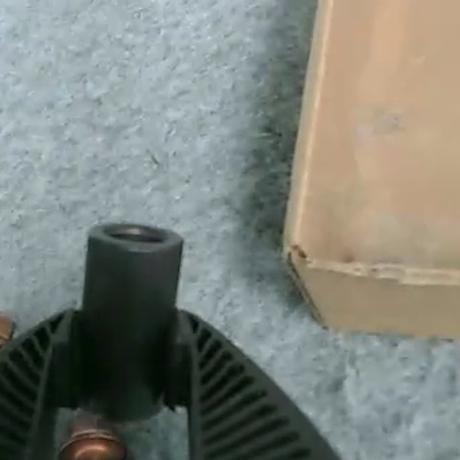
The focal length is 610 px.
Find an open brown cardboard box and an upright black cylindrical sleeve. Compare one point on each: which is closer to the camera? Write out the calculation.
Open brown cardboard box: at (436, 159), depth ≈ 19.4 cm
Upright black cylindrical sleeve: at (132, 296), depth ≈ 11.7 cm
Depths: 11.7 < 19.4
Closer: upright black cylindrical sleeve
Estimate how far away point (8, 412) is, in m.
0.094
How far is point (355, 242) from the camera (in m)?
0.190
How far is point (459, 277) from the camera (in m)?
0.130
